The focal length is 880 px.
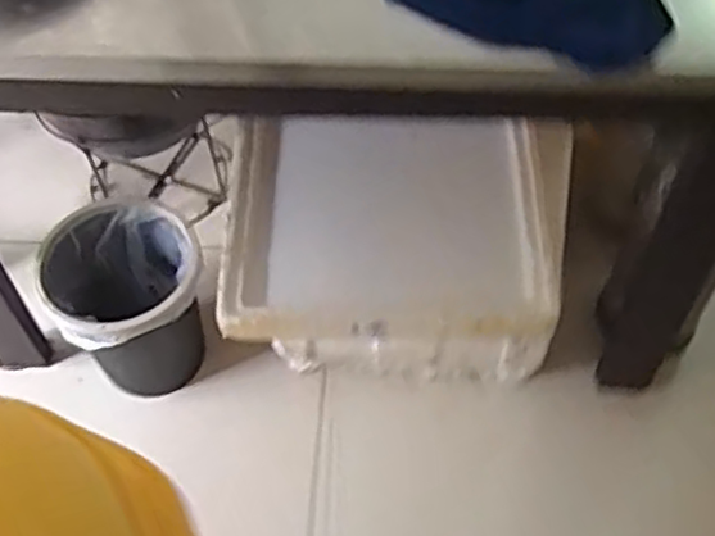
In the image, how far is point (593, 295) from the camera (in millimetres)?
1476

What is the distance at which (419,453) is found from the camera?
1400 millimetres

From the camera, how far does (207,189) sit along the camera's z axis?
1.678 m

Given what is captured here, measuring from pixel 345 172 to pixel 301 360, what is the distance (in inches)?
15.66

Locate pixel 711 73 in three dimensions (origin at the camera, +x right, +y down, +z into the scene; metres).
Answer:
(0.337, -0.185, 0.864)

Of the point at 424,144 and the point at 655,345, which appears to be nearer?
the point at 424,144

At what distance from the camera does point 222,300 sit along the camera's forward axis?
3.810 ft

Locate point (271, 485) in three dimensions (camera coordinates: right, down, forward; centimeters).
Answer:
(-13.6, 34.5, 138.6)

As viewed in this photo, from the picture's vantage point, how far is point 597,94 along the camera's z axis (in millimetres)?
887

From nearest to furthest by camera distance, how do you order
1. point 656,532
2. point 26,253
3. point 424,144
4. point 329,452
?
1. point 424,144
2. point 656,532
3. point 329,452
4. point 26,253

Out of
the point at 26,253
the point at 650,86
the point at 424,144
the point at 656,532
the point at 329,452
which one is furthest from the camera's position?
the point at 26,253

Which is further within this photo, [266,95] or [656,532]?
[656,532]

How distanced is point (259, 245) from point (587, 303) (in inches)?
23.49

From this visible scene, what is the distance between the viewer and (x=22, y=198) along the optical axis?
76.01 inches

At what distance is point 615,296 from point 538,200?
0.392m

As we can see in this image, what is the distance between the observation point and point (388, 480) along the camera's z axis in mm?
1382

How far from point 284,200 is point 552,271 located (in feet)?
1.196

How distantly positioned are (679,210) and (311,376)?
642 mm

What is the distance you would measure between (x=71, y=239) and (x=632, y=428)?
36.24 inches

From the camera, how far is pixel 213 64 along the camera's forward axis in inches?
35.65

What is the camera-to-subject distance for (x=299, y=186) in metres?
1.191

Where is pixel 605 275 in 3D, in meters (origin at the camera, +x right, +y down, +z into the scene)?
(0.409, 0.012, 1.480)

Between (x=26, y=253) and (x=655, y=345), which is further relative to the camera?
(x=26, y=253)
